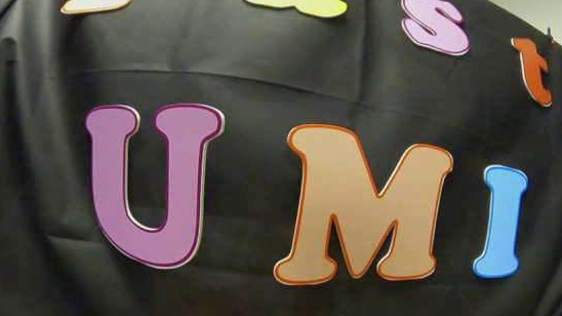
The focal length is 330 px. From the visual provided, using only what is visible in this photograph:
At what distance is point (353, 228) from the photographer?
536 millimetres

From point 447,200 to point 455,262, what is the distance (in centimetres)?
14.6

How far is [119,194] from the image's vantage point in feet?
1.68

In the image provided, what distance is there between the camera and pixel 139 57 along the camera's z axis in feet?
1.74

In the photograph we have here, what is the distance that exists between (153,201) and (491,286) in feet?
2.37

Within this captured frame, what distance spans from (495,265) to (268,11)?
74.0 centimetres

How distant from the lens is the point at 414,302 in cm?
55.1

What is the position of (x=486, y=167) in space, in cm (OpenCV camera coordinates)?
(41.8, -0.2, 58.4)

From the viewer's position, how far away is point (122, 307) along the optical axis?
507mm

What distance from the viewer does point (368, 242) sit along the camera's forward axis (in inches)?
21.17

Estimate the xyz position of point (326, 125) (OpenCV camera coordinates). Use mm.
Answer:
(74, -62, 540)

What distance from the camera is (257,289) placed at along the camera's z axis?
52.2cm

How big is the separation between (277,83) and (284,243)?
1.002ft

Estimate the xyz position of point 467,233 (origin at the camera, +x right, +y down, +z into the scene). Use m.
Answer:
(0.376, 0.151, 0.571)

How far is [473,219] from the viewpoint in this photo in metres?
0.57

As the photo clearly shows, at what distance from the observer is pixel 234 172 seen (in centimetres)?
51.9

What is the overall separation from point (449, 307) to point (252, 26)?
29.18 inches

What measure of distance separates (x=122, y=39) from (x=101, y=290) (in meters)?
0.54
